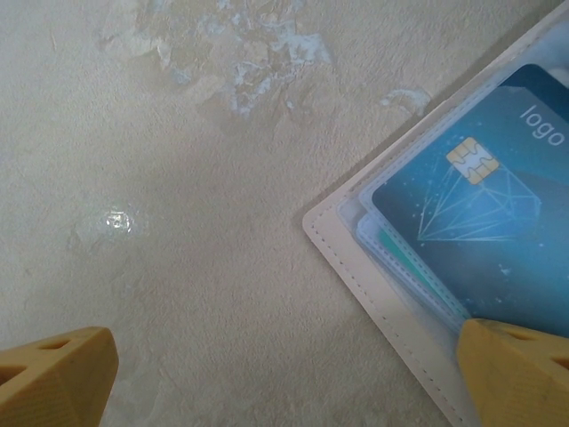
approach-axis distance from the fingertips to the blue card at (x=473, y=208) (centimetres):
2
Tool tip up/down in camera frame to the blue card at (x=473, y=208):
up
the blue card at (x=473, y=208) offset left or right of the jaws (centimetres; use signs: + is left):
-5
